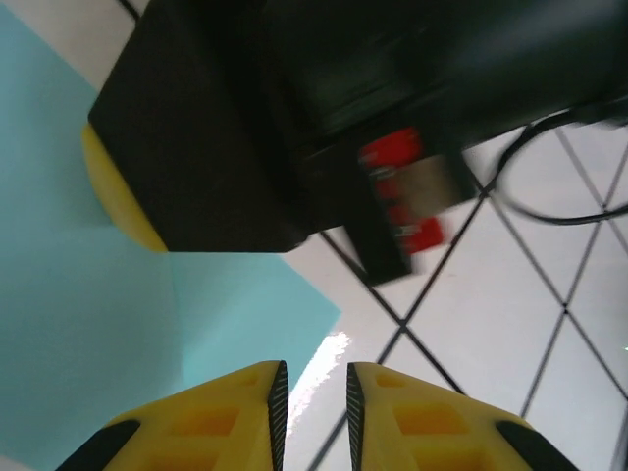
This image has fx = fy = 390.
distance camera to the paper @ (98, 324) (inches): 4.7
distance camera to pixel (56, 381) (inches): 4.4
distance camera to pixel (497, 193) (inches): 9.0
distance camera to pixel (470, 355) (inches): 7.9
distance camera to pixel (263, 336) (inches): 5.7
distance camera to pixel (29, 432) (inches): 4.2
